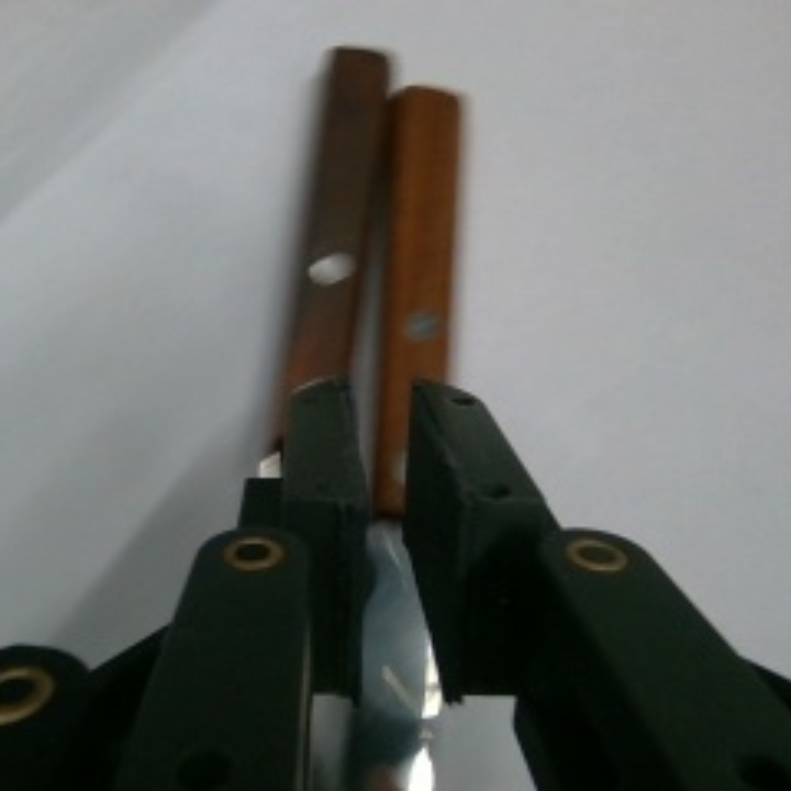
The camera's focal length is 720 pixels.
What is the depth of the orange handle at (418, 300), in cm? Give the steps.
True span: about 1.4 cm
Edge pixels: (384, 299), (454, 302)
Span in the image = sqrt((454 - 384)^2 + (302 - 299)^2) = 70 px
Depth = focal length * true span / span in the image = 720 * 1.4 / 70 = 14.4 cm
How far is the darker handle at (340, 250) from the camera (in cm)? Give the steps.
True span: about 1.3 cm
Edge pixels: (302, 245), (367, 255)
Span in the image = sqrt((367 - 302)^2 + (255 - 245)^2) = 66 px
Depth = focal length * true span / span in the image = 720 * 1.3 / 66 = 14.2 cm
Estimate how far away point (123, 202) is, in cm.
15.2
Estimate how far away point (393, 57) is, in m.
0.173
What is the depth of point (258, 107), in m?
0.164
